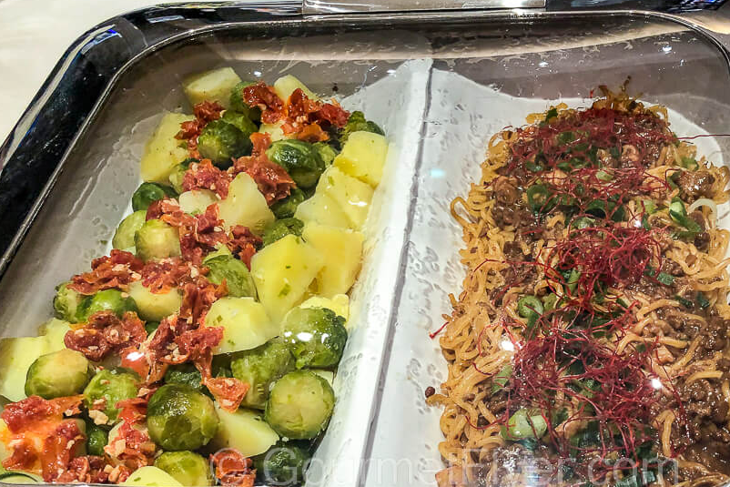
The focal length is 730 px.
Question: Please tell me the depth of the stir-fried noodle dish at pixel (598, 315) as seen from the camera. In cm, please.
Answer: 33.2 centimetres

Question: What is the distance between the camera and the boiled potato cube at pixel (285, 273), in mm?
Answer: 376 millimetres

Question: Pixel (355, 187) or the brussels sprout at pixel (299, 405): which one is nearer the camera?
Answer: The brussels sprout at pixel (299, 405)

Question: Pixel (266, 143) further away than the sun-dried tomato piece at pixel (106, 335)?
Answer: Yes

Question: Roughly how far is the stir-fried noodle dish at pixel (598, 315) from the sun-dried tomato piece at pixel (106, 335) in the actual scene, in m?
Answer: 0.235 metres

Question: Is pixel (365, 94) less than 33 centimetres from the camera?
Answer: No

